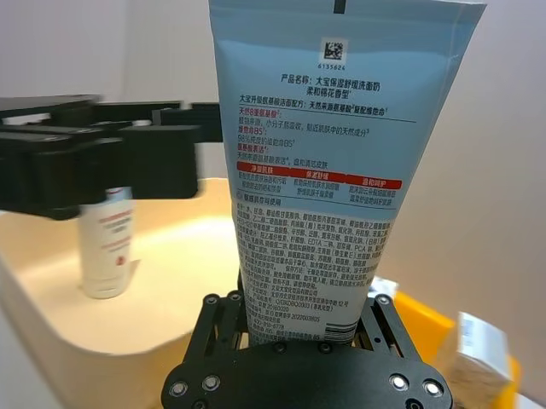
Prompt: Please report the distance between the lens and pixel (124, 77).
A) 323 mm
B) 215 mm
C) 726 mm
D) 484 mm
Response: C) 726 mm

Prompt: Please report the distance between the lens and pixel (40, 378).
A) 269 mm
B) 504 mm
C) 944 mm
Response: A) 269 mm

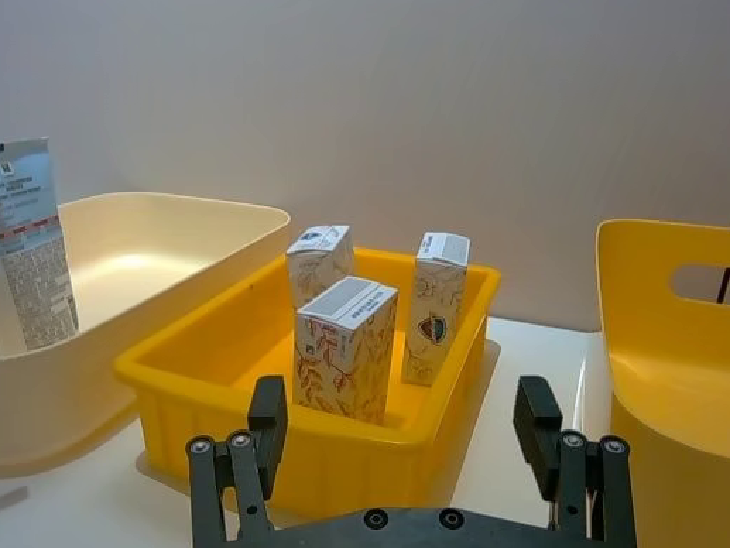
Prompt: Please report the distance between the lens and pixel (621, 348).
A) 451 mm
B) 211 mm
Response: A) 451 mm

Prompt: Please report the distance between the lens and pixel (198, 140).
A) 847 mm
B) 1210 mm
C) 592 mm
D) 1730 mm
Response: C) 592 mm

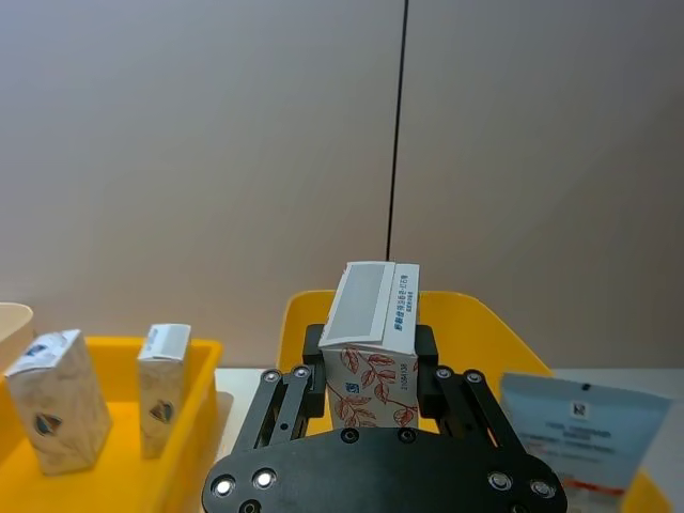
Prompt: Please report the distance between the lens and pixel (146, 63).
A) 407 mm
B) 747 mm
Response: A) 407 mm

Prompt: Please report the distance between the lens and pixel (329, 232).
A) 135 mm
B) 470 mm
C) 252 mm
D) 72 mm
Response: B) 470 mm

